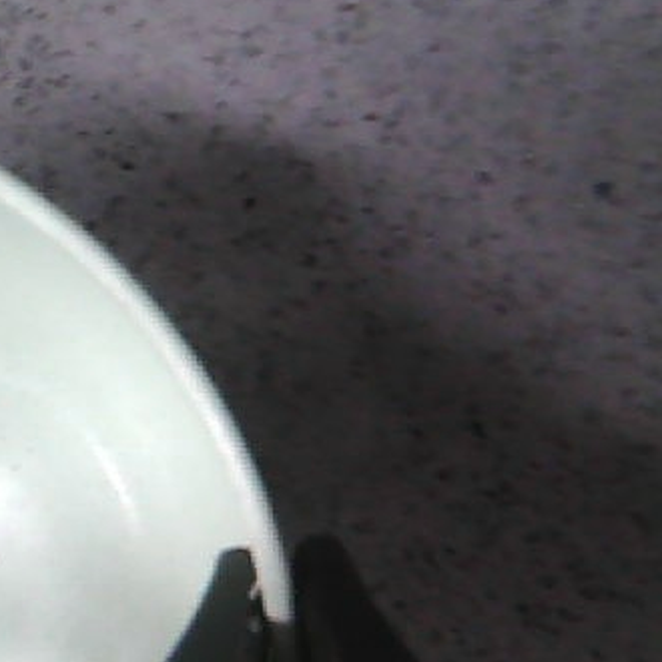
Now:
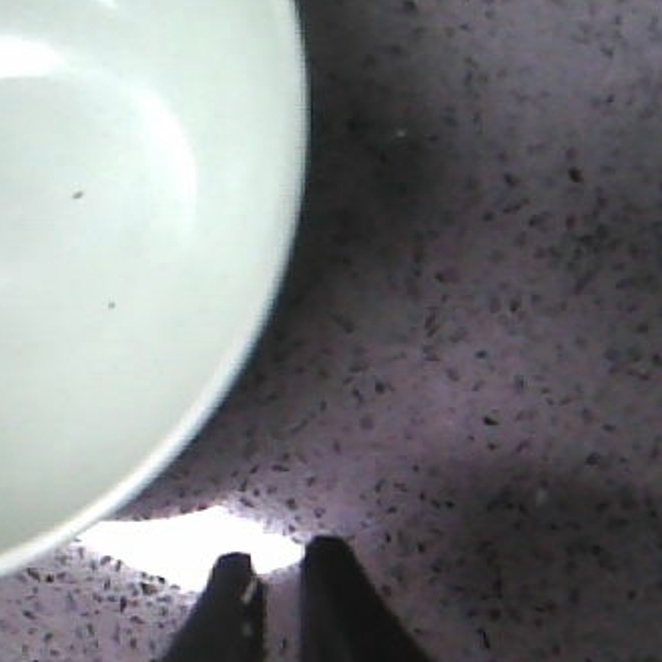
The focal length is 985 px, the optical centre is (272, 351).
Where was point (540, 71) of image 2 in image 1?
[437, 330]
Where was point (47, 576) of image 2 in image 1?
out of view
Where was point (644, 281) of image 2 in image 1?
[541, 538]
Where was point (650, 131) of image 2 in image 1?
[542, 391]
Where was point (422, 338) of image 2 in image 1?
hidden
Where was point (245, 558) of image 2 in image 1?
on the gripper
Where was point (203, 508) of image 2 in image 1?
out of view
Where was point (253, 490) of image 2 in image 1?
out of view
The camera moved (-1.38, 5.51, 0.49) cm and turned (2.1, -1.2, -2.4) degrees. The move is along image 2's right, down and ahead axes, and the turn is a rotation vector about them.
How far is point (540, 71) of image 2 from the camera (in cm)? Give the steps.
Same point in image 1: (437, 330)
Lens distortion: small
With the camera's turn undone = (437, 330) rotated by (-2.1, 1.2, 2.4) degrees = (458, 373)
Disparity in y = 373 - 71 = 302 px
Pixels from centre = 373 - 351 = 22 px
Depth = (focal length * move down - pixels from centre * move ahead) / disparity = (985 * 5.51 - 22 * 0.49) / 302 = (5427.35 - 10.78) / 302 = 5416.57 / 302 = 17.9 cm
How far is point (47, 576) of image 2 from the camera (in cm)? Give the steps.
Same point in image 1: out of view, so can't triangulate
Depth ~ 19.0 cm
